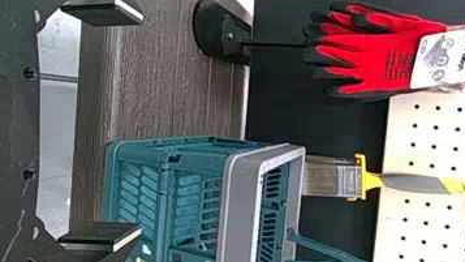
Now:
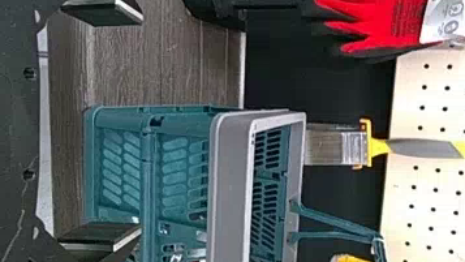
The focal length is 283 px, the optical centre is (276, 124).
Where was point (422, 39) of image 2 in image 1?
[412, 85]
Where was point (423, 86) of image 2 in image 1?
[414, 125]
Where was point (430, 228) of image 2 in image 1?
[421, 260]
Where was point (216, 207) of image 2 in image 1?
[226, 241]
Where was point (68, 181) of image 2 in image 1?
[86, 210]
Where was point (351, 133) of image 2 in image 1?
[346, 167]
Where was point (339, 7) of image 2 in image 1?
[338, 54]
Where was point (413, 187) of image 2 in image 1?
[404, 219]
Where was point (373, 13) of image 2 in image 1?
[368, 61]
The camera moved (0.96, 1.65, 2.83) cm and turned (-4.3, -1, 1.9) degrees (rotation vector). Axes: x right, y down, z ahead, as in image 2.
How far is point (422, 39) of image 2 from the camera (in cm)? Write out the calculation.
Same point in image 1: (412, 85)
Lens distortion: small
Corrected for the turn = (412, 85) rotated by (4.3, 1, -1.9) degrees = (418, 58)
Disparity in y = 58 - 39 = 19 px
Pixels from centre = 58 - 124 = -66 px
Depth = (focal length * move down - pixels from centre * move ahead) / disparity = (283 * 1.65 - (-66) * 2.83) / 19 = (466.95 - (-186.78)) / 19 = 653.73 / 19 = 34.4 cm
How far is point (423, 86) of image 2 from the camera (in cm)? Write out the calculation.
Same point in image 1: (414, 125)
Lens distortion: small
Corrected for the turn = (414, 125) rotated by (4.3, 1, -1.9) degrees = (420, 99)
Disparity in y = 99 - 86 = 13 px
Pixels from centre = 99 - 124 = -25 px
Depth = (focal length * move down - pixels from centre * move ahead) / disparity = (283 * 1.65 - (-25) * 2.83) / 13 = (466.95 - (-70.75)) / 13 = 537.7 / 13 = 41.4 cm
